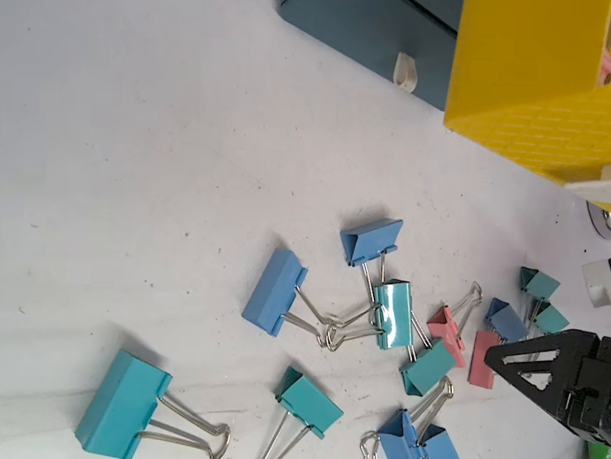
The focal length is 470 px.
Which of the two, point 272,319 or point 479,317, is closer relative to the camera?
point 272,319

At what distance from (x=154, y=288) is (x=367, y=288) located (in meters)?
0.18

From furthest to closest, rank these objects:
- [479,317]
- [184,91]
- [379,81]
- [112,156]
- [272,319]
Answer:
1. [479,317]
2. [379,81]
3. [272,319]
4. [184,91]
5. [112,156]

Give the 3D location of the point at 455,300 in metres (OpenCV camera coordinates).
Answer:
(0.142, 0.066, 0.462)

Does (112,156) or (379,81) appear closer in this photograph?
(112,156)

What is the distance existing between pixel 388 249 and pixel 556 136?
20.0 cm

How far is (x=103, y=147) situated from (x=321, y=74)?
0.17 metres

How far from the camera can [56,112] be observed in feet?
0.81

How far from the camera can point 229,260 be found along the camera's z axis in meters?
0.31

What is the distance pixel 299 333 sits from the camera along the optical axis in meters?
0.34

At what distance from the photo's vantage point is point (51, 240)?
24.2cm

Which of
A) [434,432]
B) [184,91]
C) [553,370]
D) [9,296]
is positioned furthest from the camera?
[434,432]

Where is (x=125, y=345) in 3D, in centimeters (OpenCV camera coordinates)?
(-10.7, 6.5, 26.5)

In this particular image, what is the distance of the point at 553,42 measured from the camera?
0.17 meters

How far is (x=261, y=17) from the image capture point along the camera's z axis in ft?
1.08

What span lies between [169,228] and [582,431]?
12.68 inches

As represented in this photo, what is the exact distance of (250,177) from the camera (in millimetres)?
321

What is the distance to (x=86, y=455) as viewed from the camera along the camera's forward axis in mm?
249

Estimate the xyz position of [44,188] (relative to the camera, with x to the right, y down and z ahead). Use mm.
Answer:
(-138, -20, 241)

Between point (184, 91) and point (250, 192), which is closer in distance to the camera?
point (184, 91)

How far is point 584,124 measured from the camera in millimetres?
183

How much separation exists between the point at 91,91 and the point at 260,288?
5.97 inches

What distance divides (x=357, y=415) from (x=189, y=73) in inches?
10.75
